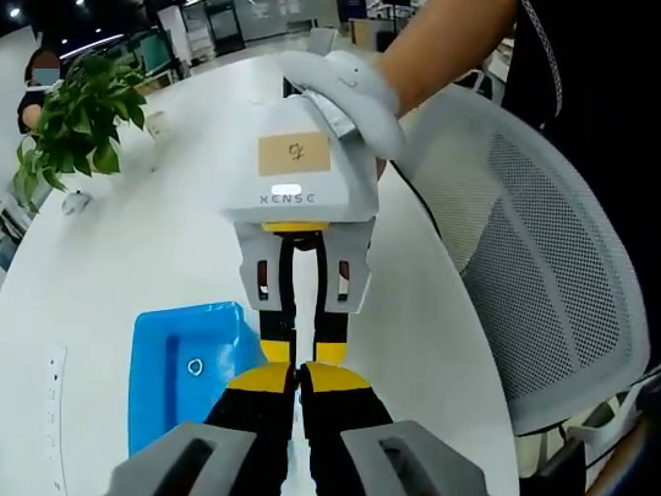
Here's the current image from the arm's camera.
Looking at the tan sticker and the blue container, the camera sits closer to the tan sticker.
